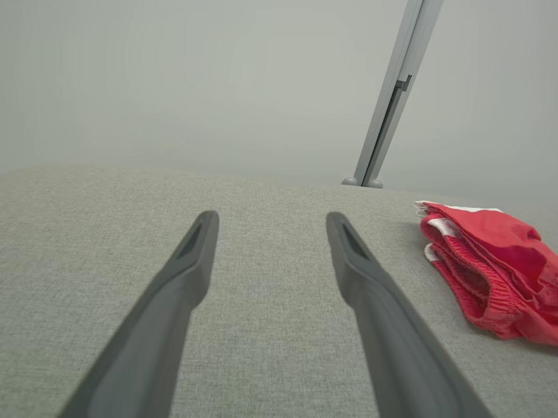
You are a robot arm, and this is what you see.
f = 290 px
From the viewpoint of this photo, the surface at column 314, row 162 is 730 mm away.
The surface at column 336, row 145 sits 704 mm from the camera.
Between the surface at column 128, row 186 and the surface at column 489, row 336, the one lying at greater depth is the surface at column 128, row 186.
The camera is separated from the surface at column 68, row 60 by 601 mm.
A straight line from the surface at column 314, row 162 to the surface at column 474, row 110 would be 396 mm long.
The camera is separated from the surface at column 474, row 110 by 654 mm.
